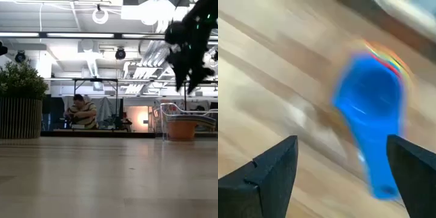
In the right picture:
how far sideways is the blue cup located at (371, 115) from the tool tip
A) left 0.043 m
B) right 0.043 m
B
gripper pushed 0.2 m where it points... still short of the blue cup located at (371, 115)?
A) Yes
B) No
B
